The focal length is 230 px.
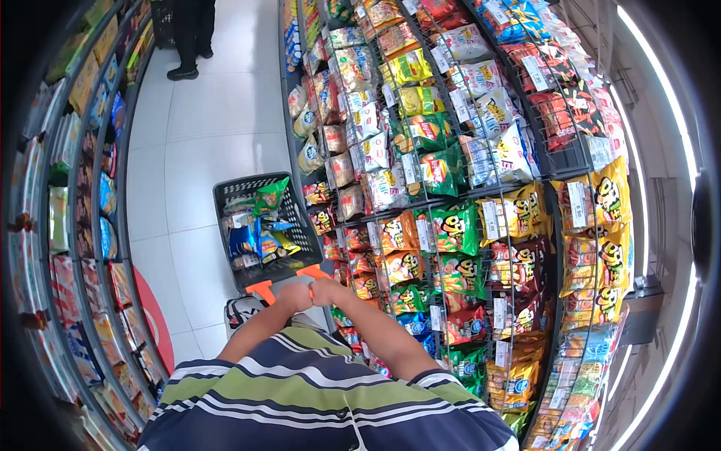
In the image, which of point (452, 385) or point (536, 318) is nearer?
point (452, 385)

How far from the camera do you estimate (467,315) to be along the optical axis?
80.6 centimetres

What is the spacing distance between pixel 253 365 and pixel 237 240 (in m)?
0.78

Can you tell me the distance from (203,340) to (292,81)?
1.95m

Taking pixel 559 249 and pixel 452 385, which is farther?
pixel 559 249

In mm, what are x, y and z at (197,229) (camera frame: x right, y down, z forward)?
(-988, 14, 1160)

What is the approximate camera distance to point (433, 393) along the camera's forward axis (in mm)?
252

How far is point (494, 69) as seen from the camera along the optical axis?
0.55 metres

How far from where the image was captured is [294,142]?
1466 mm

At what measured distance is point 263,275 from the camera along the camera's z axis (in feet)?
2.98

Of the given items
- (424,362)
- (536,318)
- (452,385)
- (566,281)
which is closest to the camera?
(452,385)

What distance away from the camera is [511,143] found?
49.5 centimetres

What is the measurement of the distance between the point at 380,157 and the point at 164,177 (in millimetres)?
1321

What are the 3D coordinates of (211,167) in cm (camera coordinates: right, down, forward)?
(-93.8, -37.4, 121.1)

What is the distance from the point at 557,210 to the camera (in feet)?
1.40

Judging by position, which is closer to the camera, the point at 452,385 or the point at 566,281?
the point at 452,385

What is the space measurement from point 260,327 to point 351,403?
0.24 metres

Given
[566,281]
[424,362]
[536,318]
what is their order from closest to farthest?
[424,362], [566,281], [536,318]

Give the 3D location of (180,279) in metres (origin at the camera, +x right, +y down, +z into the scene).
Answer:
(-1.087, 0.320, 1.059)

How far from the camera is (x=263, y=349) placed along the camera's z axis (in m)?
0.33

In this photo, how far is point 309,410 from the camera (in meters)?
0.19

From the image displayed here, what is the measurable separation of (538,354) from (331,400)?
800mm

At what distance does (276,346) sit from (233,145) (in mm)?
1404
